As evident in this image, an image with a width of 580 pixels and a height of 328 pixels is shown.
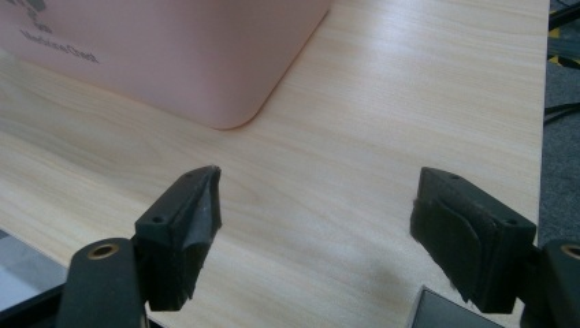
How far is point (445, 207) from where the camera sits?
0.080m

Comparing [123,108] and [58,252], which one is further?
[123,108]

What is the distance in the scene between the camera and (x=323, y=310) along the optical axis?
12.1cm

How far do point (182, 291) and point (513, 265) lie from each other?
7.3cm

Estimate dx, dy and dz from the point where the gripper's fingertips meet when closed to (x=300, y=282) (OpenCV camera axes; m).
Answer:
(-0.004, 0.045, 0.015)

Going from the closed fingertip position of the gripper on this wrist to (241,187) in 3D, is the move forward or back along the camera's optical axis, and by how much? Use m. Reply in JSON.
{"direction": "forward", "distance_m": 0.041}

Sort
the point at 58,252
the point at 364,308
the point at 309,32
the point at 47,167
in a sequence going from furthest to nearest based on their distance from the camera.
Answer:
1. the point at 309,32
2. the point at 47,167
3. the point at 58,252
4. the point at 364,308

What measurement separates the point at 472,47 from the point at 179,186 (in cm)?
20.9

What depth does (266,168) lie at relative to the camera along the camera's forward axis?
159mm

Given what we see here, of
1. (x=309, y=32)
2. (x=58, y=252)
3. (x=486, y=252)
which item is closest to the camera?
(x=486, y=252)

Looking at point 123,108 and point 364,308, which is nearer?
point 364,308

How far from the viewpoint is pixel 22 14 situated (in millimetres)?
158

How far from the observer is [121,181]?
0.529 feet

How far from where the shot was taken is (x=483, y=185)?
5.73 inches

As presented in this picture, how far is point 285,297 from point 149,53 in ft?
0.412

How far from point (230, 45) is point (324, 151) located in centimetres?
7.1

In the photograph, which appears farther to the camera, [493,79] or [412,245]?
[493,79]

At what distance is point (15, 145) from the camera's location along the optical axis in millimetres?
180

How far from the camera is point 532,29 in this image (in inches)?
7.93

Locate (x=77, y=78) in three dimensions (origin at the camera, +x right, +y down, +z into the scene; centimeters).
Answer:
(-14.6, -5.9, 20.3)

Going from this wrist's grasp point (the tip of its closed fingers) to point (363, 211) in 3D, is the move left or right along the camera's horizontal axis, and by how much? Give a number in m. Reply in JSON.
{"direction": "right", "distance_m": 0.026}

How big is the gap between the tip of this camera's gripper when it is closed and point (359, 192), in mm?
45

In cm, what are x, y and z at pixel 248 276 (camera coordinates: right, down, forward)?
(-1.8, 5.0, 13.1)

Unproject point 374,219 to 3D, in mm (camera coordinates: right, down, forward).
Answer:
(40, 26, 140)

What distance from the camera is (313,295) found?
12.5 centimetres

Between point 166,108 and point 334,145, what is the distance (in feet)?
0.339

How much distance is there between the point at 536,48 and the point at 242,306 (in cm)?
23.5
